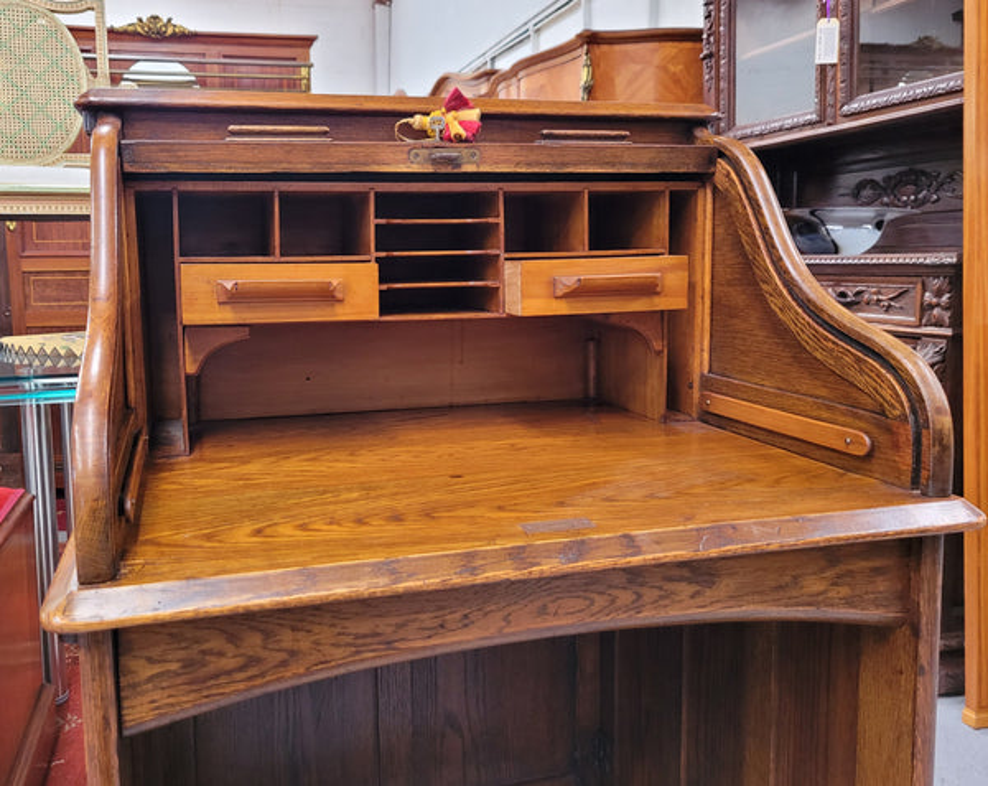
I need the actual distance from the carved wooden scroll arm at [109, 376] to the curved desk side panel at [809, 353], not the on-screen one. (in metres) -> I get 0.850m.
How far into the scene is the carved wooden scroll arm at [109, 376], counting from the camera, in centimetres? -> Roughly 150.6cm from the viewpoint.
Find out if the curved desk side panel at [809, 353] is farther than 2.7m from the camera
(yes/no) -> no
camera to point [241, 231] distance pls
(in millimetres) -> Maybe 1998mm.
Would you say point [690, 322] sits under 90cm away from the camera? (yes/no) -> no
